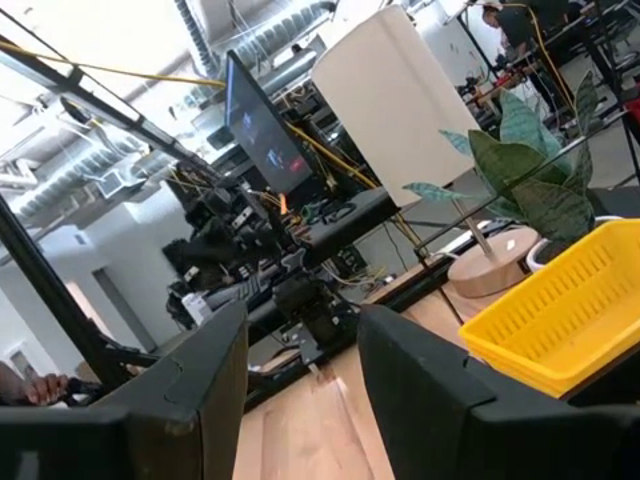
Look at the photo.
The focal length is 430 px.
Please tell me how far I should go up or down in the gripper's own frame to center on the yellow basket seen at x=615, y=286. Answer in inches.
3.6 down
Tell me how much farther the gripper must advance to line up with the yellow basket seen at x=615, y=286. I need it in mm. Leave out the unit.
201
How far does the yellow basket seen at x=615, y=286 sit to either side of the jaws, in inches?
10.1 to the right
